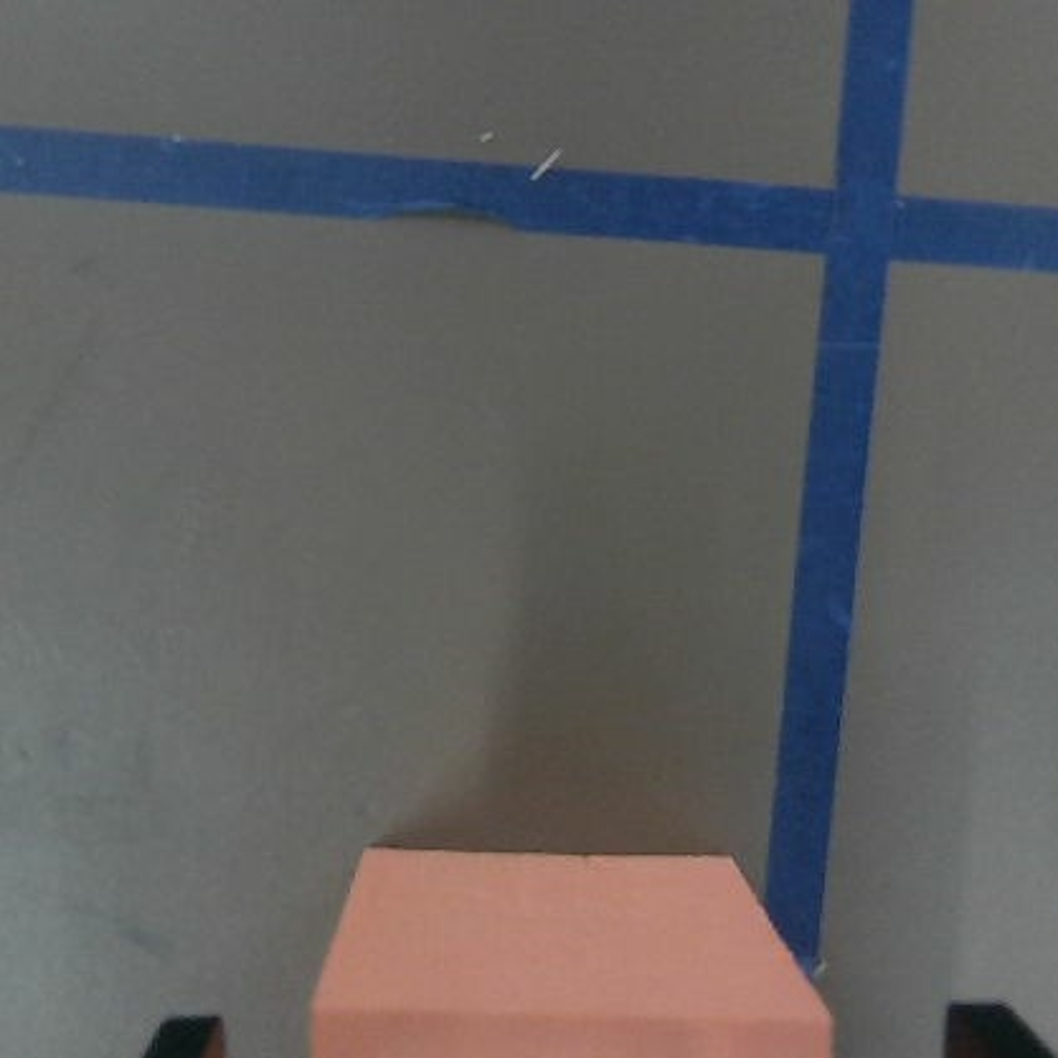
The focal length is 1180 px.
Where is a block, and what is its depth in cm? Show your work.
Pixel: (554, 1033)
Endpoints: (313, 1033), (830, 1033)
Size in the image = 830 - 313 = 517 px
True size: about 6.0 cm
Depth = focal length * true size / size in the image = 1180 * 6.0 / 517 = 13.7 cm
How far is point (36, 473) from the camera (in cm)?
18.7
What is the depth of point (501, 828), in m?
0.19
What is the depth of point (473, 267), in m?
0.18
